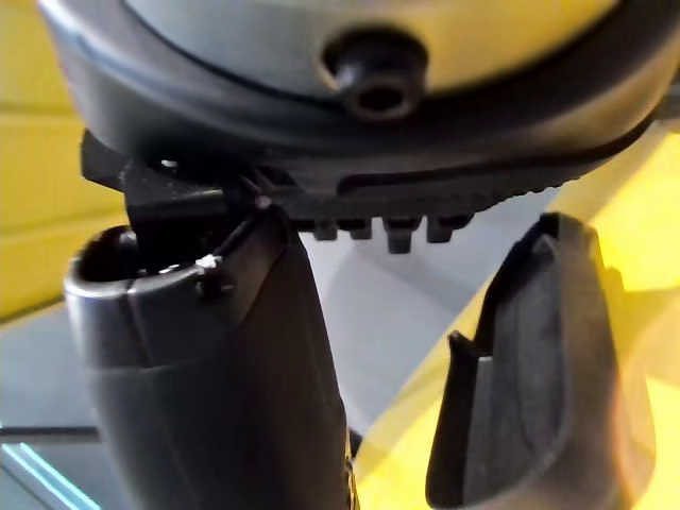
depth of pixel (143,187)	6.3 cm
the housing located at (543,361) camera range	10.5 cm
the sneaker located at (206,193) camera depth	not in this picture
